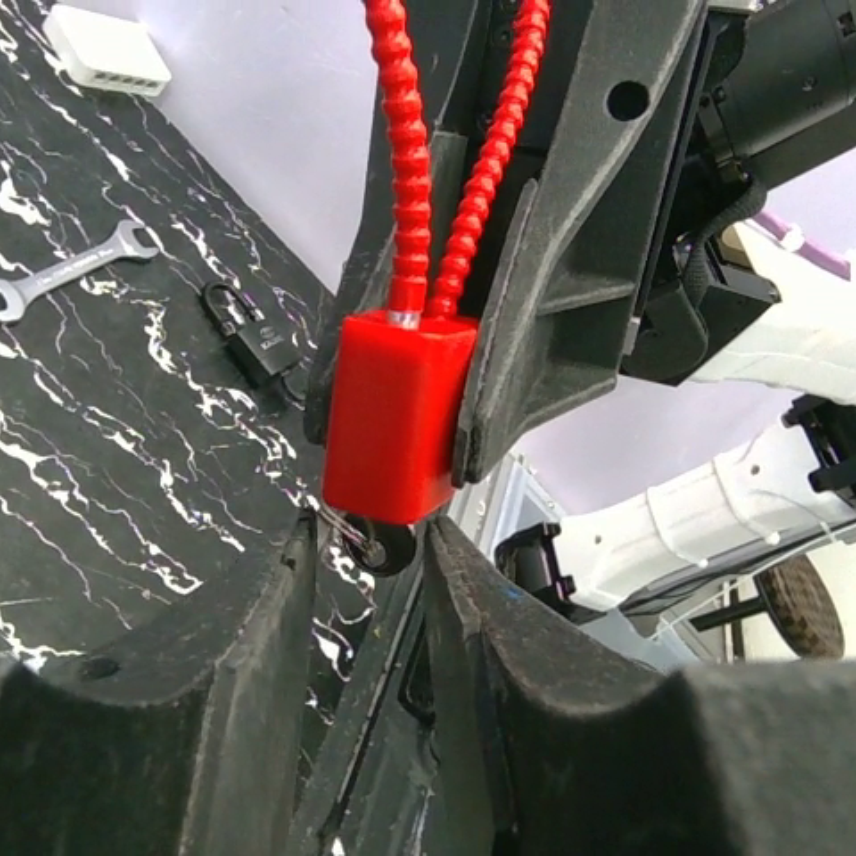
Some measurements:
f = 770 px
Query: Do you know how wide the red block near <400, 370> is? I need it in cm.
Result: 2.0 centimetres
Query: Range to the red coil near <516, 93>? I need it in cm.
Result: 13.7 centimetres
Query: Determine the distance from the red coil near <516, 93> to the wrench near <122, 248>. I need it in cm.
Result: 53.8 centimetres
